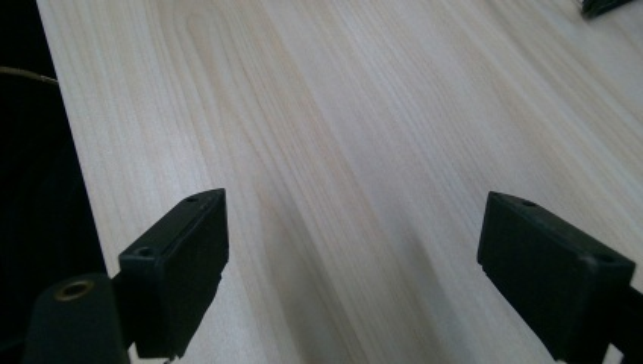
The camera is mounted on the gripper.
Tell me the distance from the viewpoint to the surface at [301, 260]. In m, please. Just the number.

0.130

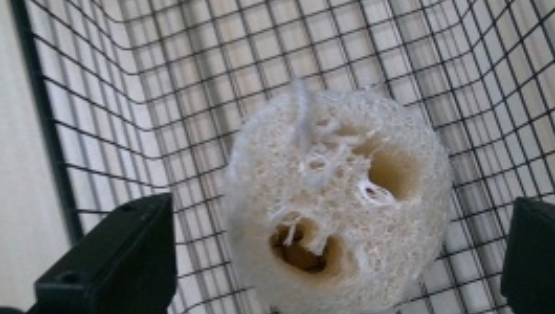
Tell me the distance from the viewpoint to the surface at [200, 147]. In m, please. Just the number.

0.203

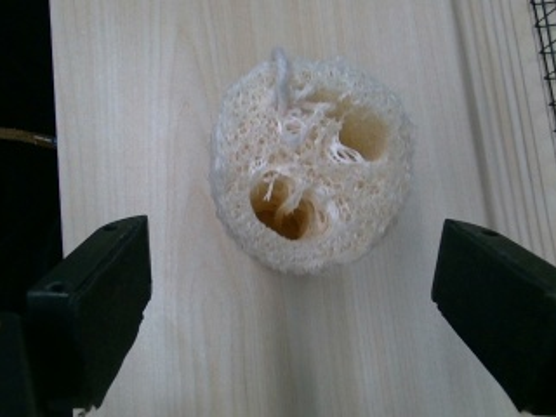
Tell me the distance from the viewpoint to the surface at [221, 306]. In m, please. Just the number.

0.178

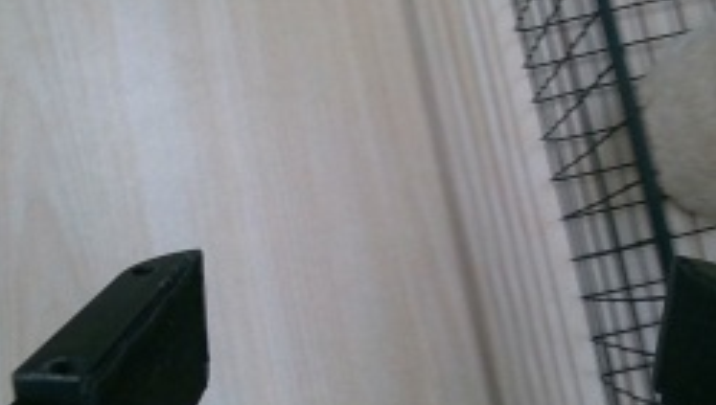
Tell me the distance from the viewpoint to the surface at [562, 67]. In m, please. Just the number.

0.213

